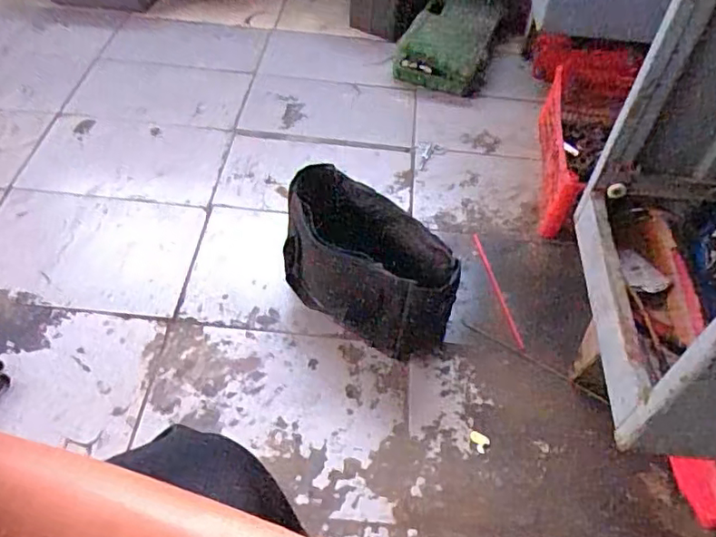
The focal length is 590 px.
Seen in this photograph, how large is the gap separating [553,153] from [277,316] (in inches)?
28.91

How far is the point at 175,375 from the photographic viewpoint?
918 millimetres

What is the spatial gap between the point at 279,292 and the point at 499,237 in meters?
0.469

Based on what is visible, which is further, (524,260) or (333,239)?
(524,260)

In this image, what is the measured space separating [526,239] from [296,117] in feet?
1.990

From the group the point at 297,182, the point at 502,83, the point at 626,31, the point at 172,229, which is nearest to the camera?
the point at 297,182

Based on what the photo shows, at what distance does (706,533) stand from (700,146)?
537 mm

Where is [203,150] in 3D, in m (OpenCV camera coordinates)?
(-0.334, -0.257, 1.272)

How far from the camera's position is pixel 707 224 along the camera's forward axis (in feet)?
2.803

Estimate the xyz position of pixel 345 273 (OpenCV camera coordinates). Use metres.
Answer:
(-0.019, 0.008, 0.900)

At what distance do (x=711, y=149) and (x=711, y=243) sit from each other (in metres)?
0.142

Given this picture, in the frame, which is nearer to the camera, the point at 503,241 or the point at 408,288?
the point at 408,288

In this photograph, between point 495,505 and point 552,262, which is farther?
point 552,262

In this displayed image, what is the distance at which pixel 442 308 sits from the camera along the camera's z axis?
0.882 metres

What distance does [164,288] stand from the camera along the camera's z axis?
1029 millimetres

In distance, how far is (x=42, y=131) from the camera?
4.237 ft

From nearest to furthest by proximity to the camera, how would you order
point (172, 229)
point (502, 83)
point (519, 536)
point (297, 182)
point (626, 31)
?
point (519, 536) < point (297, 182) < point (172, 229) < point (626, 31) < point (502, 83)

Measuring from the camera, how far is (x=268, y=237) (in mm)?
1103

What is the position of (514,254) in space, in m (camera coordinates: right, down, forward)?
(0.311, -0.028, 1.162)

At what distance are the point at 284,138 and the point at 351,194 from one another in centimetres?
36.9

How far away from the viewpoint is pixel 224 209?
3.724 ft

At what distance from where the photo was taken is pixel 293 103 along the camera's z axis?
139.9 cm

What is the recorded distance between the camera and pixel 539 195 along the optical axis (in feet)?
4.028
